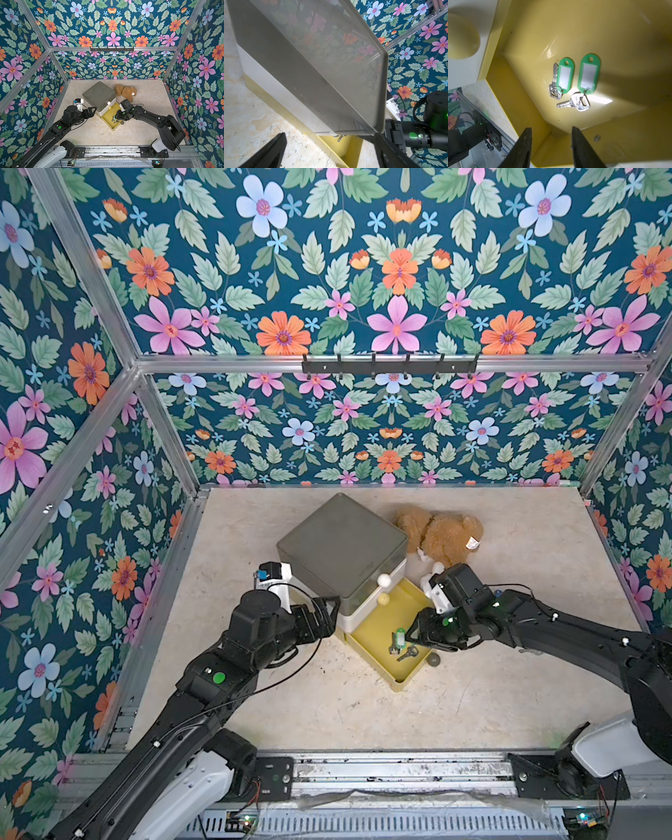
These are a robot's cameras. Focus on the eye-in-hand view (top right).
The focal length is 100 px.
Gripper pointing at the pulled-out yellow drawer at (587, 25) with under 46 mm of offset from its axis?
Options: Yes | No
No
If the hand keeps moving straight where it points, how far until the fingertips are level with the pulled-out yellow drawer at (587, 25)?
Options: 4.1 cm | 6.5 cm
6.5 cm
